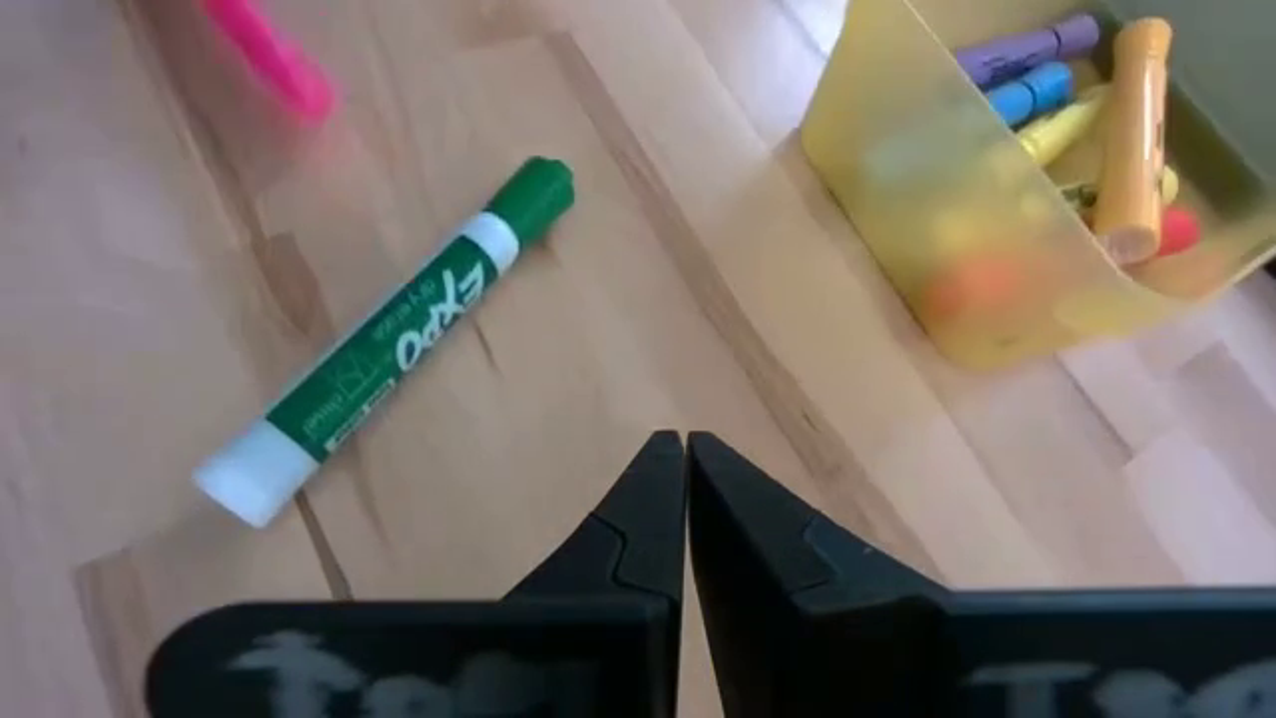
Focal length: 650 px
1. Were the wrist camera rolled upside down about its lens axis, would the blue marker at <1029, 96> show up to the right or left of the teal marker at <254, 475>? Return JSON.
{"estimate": "left"}
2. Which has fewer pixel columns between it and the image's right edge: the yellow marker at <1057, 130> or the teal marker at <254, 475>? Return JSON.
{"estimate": "the yellow marker"}
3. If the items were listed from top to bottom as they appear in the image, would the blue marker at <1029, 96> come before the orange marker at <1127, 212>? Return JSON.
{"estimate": "yes"}
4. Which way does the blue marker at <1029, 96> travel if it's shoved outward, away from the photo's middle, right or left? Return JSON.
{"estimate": "right"}
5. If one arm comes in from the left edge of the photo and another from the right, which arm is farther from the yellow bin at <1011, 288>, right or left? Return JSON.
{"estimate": "left"}
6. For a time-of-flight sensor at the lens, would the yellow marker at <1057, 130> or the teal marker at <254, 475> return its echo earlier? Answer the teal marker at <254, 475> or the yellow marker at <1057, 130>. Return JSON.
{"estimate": "the teal marker"}
